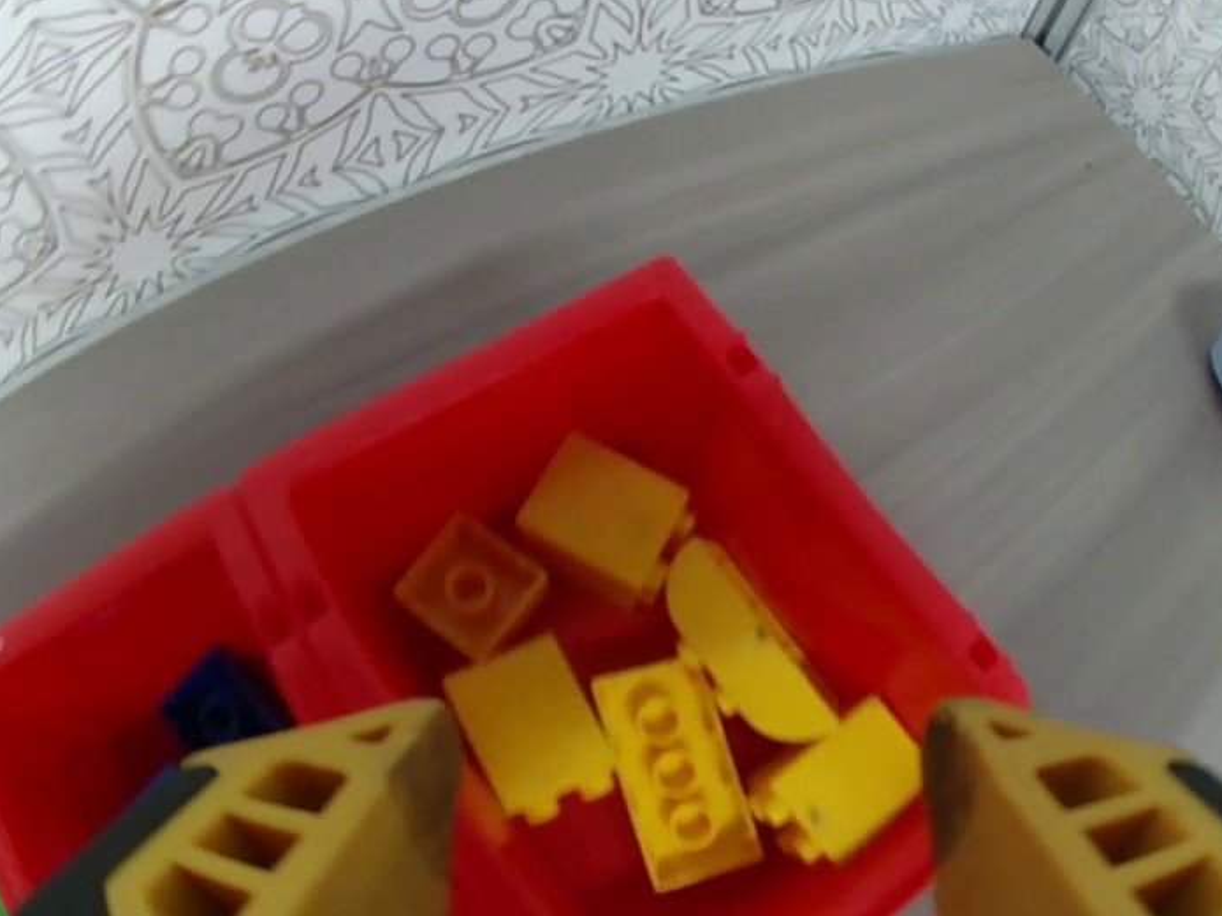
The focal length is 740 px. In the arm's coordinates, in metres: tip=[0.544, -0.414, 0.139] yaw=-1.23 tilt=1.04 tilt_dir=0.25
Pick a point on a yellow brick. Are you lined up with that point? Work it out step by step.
Yellow brick: at (683, 792)
Spot straight below the gripper: (621, 771)
Gap right in the picture ≈ 0.016 m
Gap up in the picture ≈ -0.006 m
Picture right, in the arm's axes = (cos(yaw), sin(yaw)) = (cos(-1.23), sin(-1.23)) = (0.334, -0.942)
Picture up, in the arm's axes = (-sin(yaw), cos(yaw)) = (0.942, 0.334)
Move = gap right × picture right + gap up × picture up = 0.016 × (0.334, -0.942) + (-0.006) × (0.942, 0.334) = (0.000, -0.017) m
New position = tip + move = (0.544, -0.414) + (0.000, -0.017) = (0.544, -0.431) m
Distance to move = √(0.000² + (-0.017)²) = 0.017 m
Lined up (within 0.02 m)? 0.017 < 0.02, so yes
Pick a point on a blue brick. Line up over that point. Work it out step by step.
Blue brick: at (218, 705)
Spot straight below the gripper: (621, 771)
Gap right in the picture ≈ -0.115 m
Gap up in the picture ≈ 0.003 m
Picture right, in the arm's axes = (cos(yaw), sin(yaw)) = (cos(-1.23), sin(-1.23)) = (0.334, -0.942)
Picture up, in the arm's axes = (-sin(yaw), cos(yaw)) = (0.942, 0.334)
Move = gap right × picture right + gap up × picture up = -0.115 × (0.334, -0.942) + 0.003 × (0.942, 0.334) = (-0.036, 0.109) m
New position = tip + move = (0.544, -0.414) + (-0.036, 0.109) = (0.508, -0.305) m
Distance to move = √((-0.036)² + 0.109²) = 0.115 m
Lined up before moving (within 0.02 m)? 0.115 ≥ 0.02, so no
